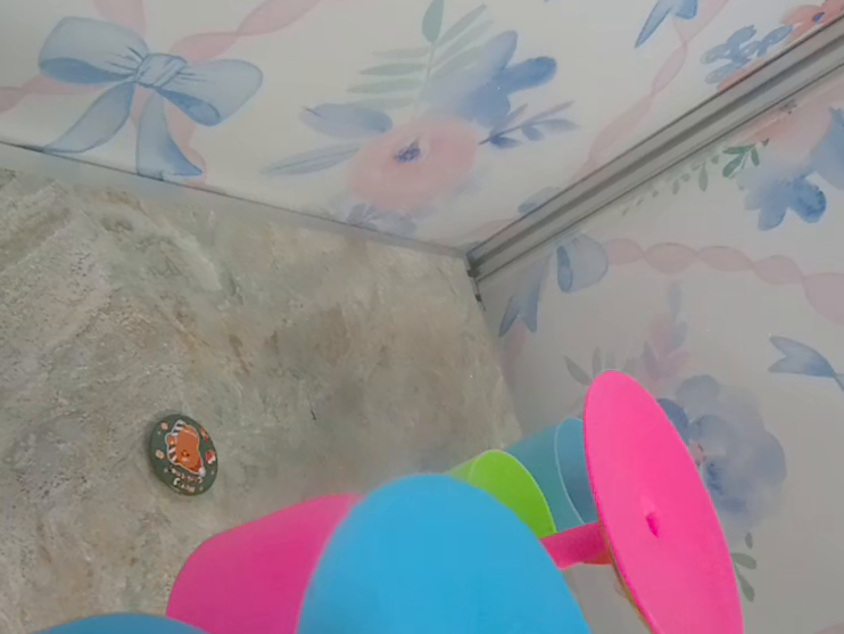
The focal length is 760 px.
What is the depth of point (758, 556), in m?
0.73
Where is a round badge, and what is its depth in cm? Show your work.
Position in the image: (185, 462)
Edges: (174, 413), (189, 494)
Size in the image = √((189 − 174)² + (494 − 413)²) = 82 px
Actual size ≈ 4.7 cm
Depth = focal length × actual size / size in the image = 760 × 4.7 / 82 = 43.6 cm
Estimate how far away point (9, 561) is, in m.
0.37
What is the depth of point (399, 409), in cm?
65.3
